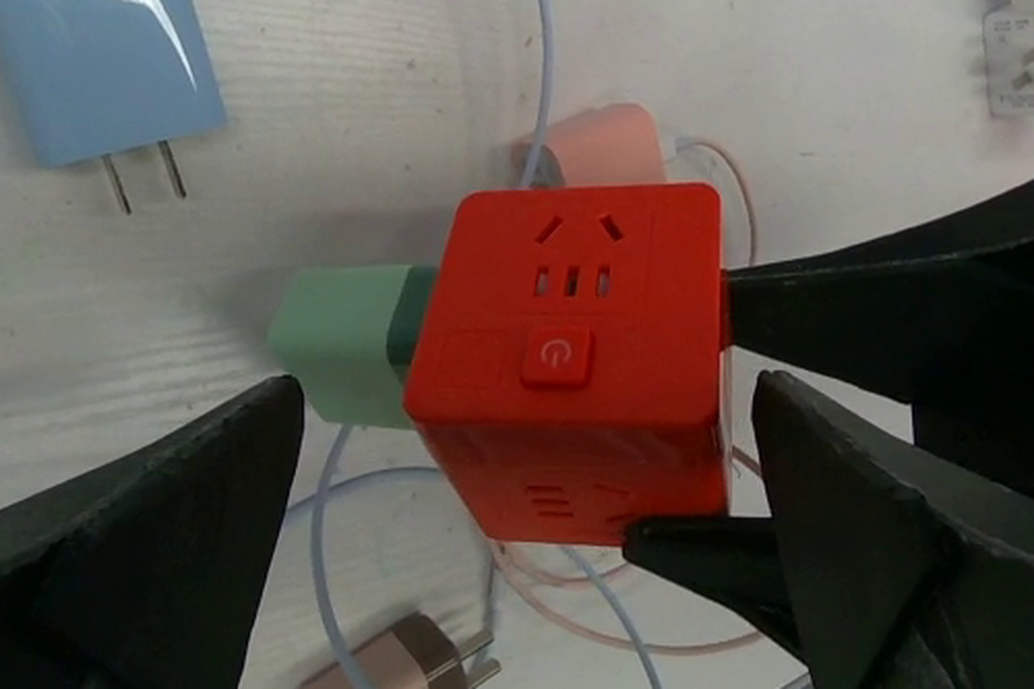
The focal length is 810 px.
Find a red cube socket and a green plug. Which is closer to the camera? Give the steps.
Red cube socket: pixel (563, 394), depth ≈ 14.5 cm
Green plug: pixel (346, 325), depth ≈ 17.8 cm
Depths: 14.5 < 17.8
Closer: red cube socket
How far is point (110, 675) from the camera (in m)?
0.083
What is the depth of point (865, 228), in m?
0.405
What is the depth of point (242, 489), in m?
0.119
